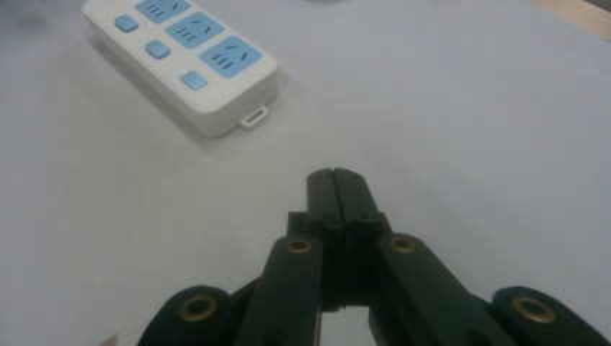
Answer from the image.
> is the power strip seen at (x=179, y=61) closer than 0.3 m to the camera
yep
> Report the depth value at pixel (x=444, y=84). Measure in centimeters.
25.8 cm
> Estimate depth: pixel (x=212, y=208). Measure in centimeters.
19.7 cm
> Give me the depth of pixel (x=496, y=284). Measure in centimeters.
18.1 cm
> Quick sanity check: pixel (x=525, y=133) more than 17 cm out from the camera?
yep
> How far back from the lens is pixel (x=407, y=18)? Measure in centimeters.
30.0 cm
